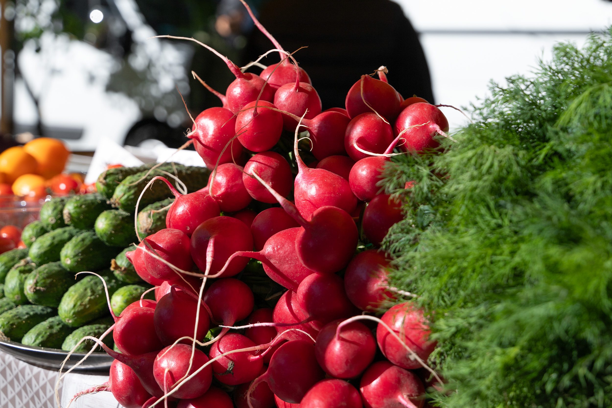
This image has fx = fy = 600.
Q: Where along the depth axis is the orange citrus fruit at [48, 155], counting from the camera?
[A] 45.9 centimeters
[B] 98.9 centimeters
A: B
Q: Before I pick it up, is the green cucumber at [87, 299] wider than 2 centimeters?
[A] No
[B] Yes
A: B
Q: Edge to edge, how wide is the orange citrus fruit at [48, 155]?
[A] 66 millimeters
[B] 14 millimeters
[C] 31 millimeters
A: A
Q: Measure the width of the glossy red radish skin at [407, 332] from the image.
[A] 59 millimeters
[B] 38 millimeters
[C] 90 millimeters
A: B
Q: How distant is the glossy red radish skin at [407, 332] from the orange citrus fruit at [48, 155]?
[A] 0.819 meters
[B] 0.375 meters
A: A
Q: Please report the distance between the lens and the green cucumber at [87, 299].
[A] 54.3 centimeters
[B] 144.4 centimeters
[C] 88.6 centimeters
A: A
